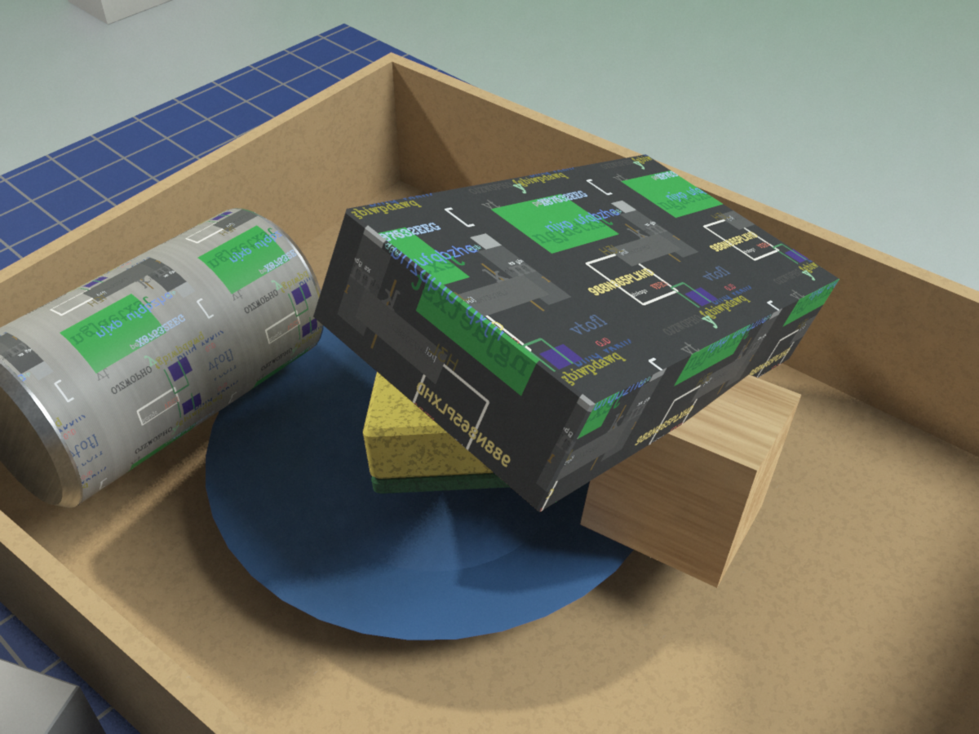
- I want to know how far the cube at pixel 697,482 is from the camera.
- Roughly 33.2 centimeters.
- What's the depth to the can at pixel 150,352?
- Looks like 35.5 centimeters.
- Which object lies further away from the lens, the surface at 435,352 or the surface at 844,698?
- The surface at 844,698.
- How distant is the box at pixel 565,311 from the surface at 717,187?
- About 18.5 centimeters, straight-line.
- depth of the box at pixel 565,311
- Maybe 28.6 centimeters.
